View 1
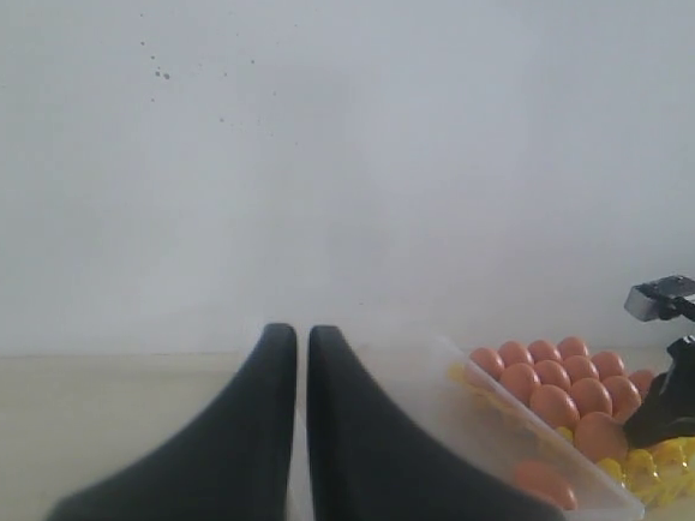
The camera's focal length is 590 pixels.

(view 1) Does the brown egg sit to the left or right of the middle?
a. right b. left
a
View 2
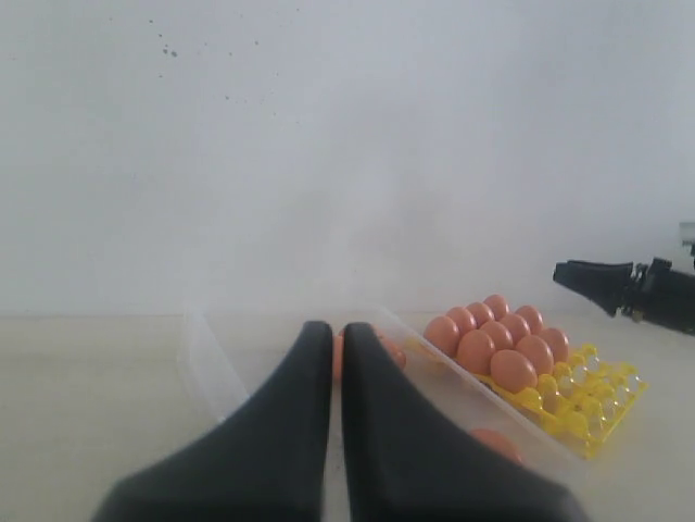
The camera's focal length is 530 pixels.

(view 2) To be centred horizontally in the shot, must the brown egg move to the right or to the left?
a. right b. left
b
